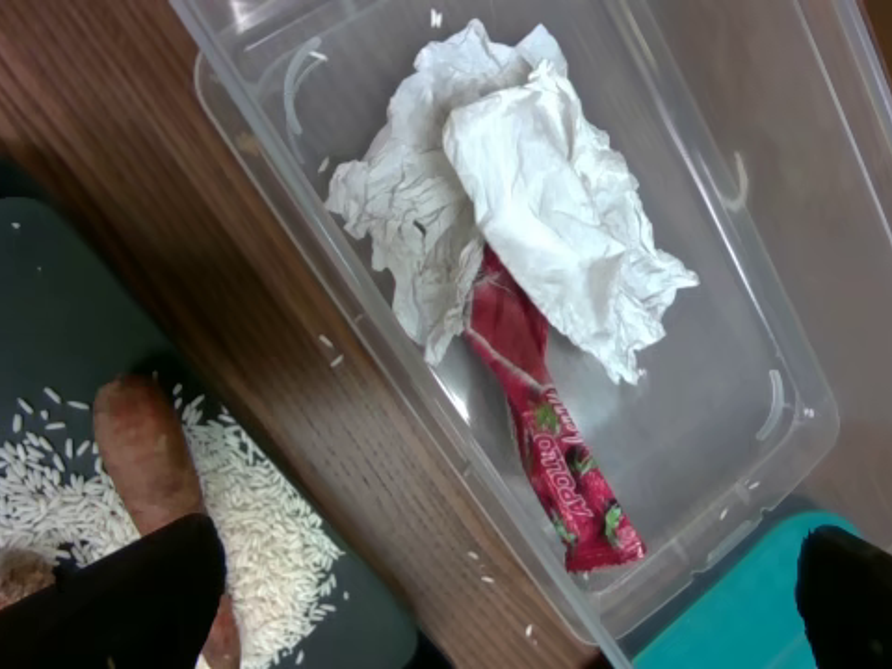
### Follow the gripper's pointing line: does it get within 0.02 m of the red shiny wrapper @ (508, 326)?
No

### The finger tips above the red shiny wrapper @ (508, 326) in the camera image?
No

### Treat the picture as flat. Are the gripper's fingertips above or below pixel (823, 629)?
Above

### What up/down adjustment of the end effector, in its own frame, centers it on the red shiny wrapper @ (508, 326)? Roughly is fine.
0.03 m down

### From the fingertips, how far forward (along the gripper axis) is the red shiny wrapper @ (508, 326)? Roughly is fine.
Roughly 0.15 m

